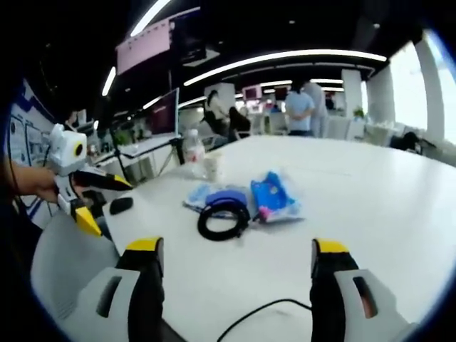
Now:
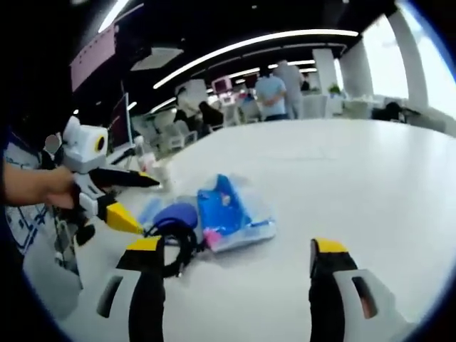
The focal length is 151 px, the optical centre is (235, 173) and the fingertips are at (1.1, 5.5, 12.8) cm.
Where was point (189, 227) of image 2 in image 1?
[243, 205]
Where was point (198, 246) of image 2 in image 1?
[252, 218]
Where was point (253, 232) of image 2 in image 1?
[294, 210]
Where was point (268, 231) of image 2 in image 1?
[302, 213]
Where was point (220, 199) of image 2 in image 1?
[268, 188]
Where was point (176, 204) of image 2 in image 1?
[226, 190]
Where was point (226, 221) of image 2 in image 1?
[275, 202]
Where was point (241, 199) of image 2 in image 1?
[286, 189]
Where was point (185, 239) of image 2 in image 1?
[240, 213]
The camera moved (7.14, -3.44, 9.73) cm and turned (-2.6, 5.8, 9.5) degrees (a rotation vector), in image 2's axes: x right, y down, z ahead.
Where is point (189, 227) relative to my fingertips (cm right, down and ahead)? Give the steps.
Match in image 1: (243, 205)
Lens distortion: too large to triangulate
Depth by eye ~ 22.8 cm
Right of the camera ~ -7.4 cm
Down from the camera ~ 8.8 cm
From the fingertips = (right, down, depth) - fingertips = (-7.4, 8.8, 22.8) - (1.1, 5.5, 12.8) = (-8.5, 3.3, 10.0) cm
Between the fingers? no
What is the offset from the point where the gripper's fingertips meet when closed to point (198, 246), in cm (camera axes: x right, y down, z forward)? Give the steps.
Match in image 1: (252, 218)
Lens distortion: too large to triangulate
Depth by eye ~ 19.0 cm
Right of the camera ~ -5.2 cm
Down from the camera ~ 10.3 cm
From the fingertips = (right, down, depth) - fingertips = (-5.2, 10.3, 19.0) - (1.1, 5.5, 12.8) = (-6.3, 4.8, 6.2) cm
Between the fingers? no
